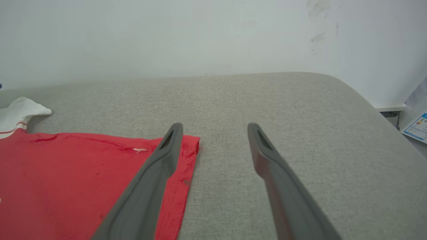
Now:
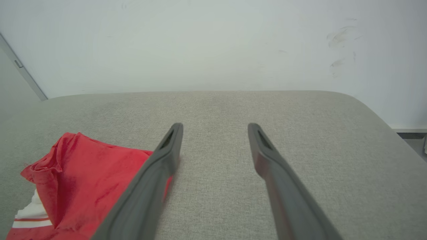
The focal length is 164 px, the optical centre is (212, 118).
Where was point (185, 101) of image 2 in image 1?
[125, 96]
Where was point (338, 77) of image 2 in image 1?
[318, 54]
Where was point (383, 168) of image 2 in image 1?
[391, 187]
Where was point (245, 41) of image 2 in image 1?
[206, 10]
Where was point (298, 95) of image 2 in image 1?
[274, 80]
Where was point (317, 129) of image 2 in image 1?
[302, 130]
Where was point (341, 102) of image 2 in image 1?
[327, 88]
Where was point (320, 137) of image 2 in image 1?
[306, 143]
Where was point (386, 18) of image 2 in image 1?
out of view
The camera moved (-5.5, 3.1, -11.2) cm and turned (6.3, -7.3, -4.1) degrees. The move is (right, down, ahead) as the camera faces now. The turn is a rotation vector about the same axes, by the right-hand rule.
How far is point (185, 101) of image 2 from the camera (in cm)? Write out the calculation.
In image 1: (125, 96)
Lens distortion: small
Without the rotation = (125, 96) rotated by (-6.3, 7.3, 4.1) degrees = (152, 110)
Disparity in x = 152 - 185 = -33 px
Pixels from centre = 152 - 212 = -60 px
Depth = (focal length * move right - pixels from centre * move ahead) / disparity = (164 * (-5.5) - (-60) * (-11.2)) / (-33) = (-902 - 672) / (-33) = -1574 / (-33) = 47.7 cm
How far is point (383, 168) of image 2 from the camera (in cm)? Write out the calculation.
In image 1: (391, 187)
Lens distortion: too large to triangulate
Estimated depth: about 25.3 cm
